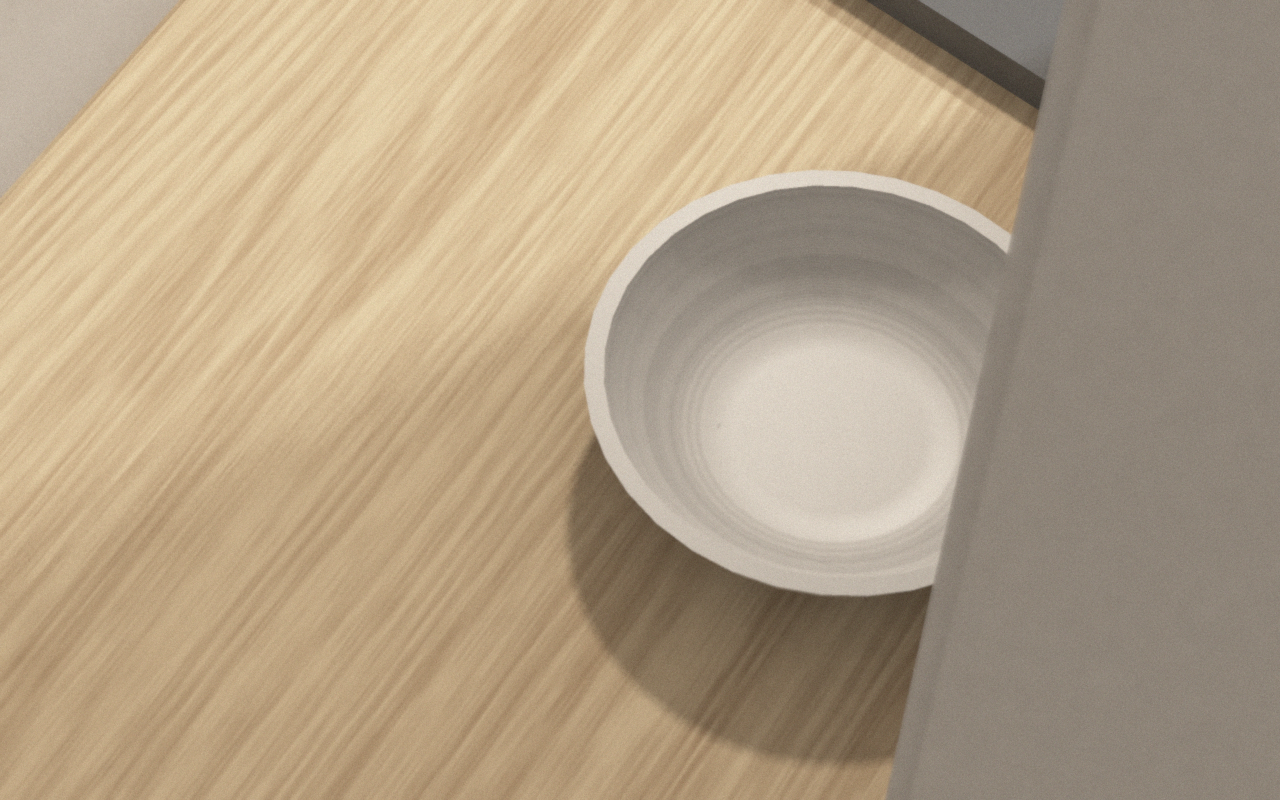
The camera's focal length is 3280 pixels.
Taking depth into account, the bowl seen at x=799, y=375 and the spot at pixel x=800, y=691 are 5.4 centimeters apart.
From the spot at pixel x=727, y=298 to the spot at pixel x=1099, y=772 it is 19.3 centimeters.
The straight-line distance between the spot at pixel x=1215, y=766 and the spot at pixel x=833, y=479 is 18.4 centimeters.
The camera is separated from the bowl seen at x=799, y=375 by 51.2 centimeters.
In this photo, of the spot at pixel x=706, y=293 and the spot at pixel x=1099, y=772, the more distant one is the spot at pixel x=706, y=293.
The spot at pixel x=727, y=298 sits 51.5 centimeters from the camera.
